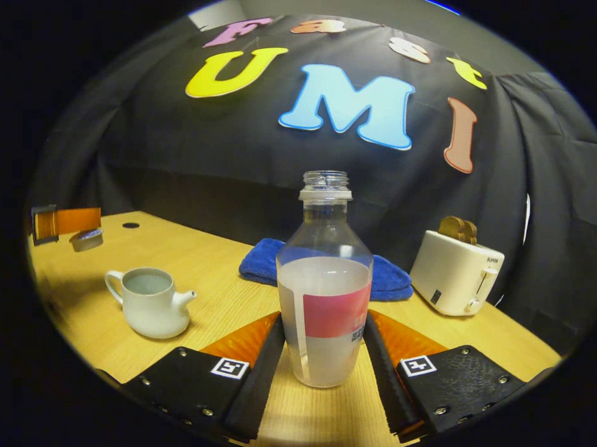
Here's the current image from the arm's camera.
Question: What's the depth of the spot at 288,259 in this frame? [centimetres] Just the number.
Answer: 10.4

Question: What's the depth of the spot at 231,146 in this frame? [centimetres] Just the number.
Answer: 46.9

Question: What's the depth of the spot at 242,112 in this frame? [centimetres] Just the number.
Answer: 44.9

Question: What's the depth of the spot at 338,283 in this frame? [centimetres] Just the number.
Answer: 9.3

